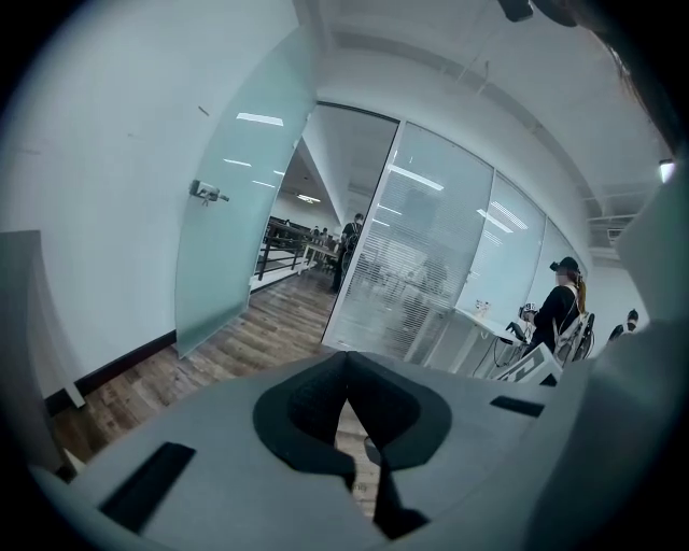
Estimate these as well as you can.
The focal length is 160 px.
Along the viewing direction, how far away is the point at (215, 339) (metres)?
1.110 metres
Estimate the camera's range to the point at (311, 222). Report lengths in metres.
3.570 metres
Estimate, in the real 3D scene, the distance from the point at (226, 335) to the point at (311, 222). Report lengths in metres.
2.938 metres
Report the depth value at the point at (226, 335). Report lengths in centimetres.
121.8 centimetres
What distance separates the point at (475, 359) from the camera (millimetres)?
1281 millimetres
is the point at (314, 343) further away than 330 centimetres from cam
No
